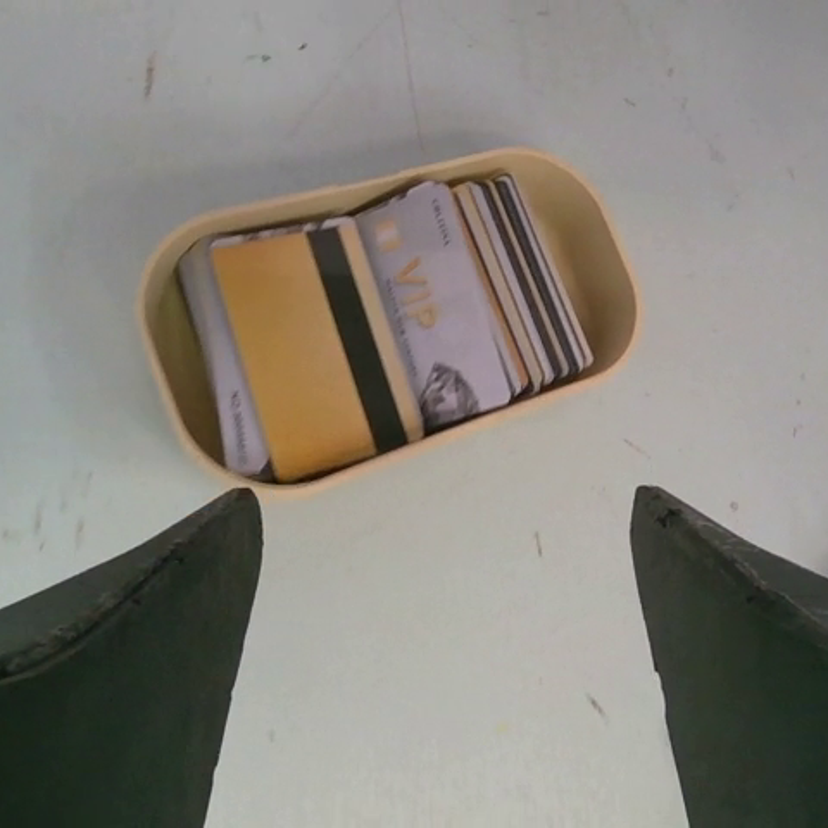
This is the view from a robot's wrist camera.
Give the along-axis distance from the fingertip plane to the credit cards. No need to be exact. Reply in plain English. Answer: 11 centimetres from the fingertips.
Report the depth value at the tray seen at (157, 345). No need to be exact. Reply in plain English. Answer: Depth: 24 centimetres.
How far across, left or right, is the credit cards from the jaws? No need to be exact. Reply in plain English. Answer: That's 3 centimetres left.
